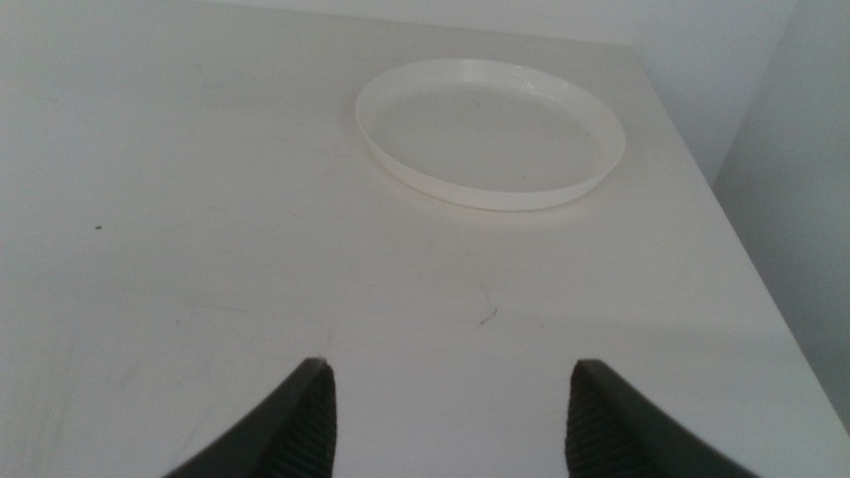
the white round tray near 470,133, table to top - 1.7 centimeters
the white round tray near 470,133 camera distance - 43.9 centimeters
